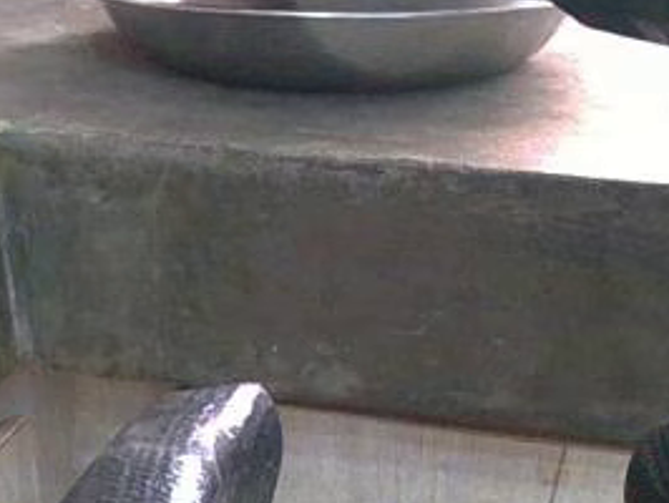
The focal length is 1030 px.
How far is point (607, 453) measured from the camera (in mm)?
304

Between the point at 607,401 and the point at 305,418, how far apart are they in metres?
0.096

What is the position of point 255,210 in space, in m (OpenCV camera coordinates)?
(-0.021, -0.011, 0.277)

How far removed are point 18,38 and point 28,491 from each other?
0.584ft

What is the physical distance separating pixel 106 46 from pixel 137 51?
0.053 feet

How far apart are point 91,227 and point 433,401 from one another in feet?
0.356

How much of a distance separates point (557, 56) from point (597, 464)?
15.8 cm

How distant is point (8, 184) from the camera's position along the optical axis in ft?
0.958

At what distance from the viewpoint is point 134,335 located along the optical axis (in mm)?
304

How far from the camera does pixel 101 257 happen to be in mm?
295

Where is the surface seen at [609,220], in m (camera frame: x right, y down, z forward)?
(0.070, -0.008, 0.254)

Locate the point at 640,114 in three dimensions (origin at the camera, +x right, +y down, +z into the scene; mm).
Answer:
(93, -41, 308)

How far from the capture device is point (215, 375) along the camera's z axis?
0.303 metres

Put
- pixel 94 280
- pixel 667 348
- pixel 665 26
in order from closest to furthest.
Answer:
pixel 665 26
pixel 667 348
pixel 94 280

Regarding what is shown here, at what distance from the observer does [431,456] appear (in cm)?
31.8

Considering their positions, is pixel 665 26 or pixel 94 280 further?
pixel 94 280

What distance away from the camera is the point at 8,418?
0.313 metres

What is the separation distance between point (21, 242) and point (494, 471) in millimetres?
159

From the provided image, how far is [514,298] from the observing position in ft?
0.883

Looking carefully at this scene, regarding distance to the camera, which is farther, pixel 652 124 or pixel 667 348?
pixel 652 124

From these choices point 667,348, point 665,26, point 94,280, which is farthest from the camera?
point 94,280

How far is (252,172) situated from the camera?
0.897ft
